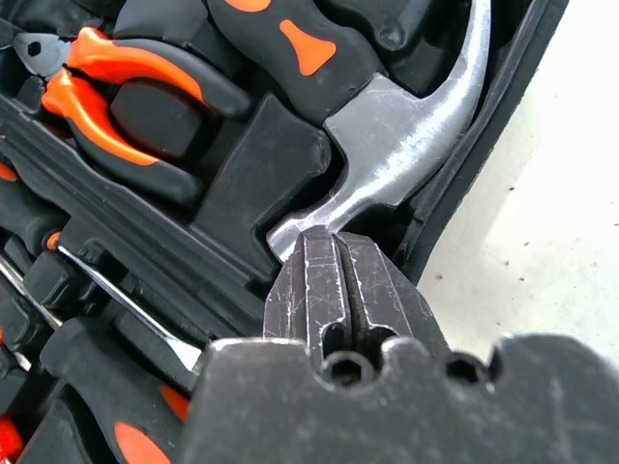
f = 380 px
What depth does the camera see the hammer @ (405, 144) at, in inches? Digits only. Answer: 4.6
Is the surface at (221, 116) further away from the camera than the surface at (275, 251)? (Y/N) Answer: Y
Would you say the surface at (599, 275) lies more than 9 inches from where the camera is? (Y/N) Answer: N
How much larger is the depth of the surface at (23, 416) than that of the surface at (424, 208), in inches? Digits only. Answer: 2.1
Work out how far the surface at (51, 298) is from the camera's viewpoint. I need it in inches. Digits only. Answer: 6.0
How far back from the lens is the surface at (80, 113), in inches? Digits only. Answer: 6.0
